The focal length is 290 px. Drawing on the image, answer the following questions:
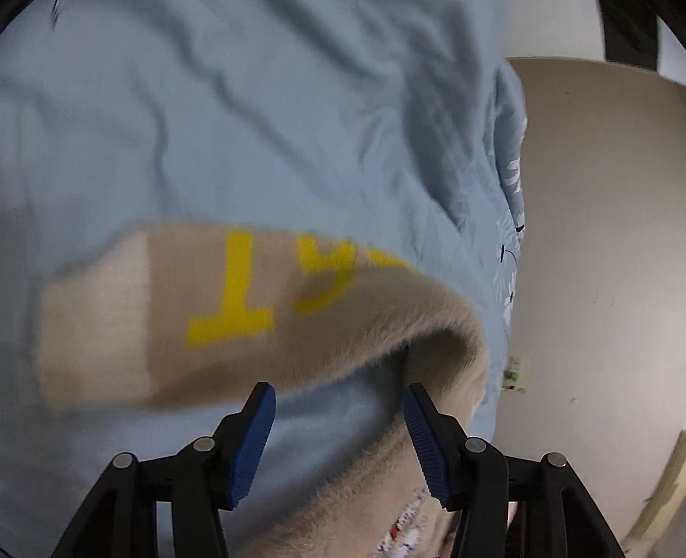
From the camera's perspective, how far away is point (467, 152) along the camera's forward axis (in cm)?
23.7

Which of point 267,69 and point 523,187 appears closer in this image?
point 267,69

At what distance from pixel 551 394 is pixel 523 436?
1.126 ft

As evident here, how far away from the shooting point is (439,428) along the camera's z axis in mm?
80

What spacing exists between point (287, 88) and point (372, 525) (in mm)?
274

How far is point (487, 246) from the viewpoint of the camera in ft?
1.786

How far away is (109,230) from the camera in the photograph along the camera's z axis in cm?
9.0

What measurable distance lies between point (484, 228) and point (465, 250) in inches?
10.13

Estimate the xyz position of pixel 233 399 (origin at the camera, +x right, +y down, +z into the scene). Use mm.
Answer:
(-55, 59, 129)

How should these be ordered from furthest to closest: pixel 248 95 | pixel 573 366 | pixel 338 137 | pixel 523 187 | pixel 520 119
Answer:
pixel 523 187 → pixel 573 366 → pixel 520 119 → pixel 338 137 → pixel 248 95

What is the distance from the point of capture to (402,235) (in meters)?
0.261

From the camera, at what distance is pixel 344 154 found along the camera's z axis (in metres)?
0.197

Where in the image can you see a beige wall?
[606, 224]

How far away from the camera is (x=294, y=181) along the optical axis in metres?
0.168

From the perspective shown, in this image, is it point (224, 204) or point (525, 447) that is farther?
point (525, 447)

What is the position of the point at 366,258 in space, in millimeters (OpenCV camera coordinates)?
(16, -15, 205)

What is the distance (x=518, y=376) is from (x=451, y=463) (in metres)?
1.978

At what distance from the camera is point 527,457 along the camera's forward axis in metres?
1.398
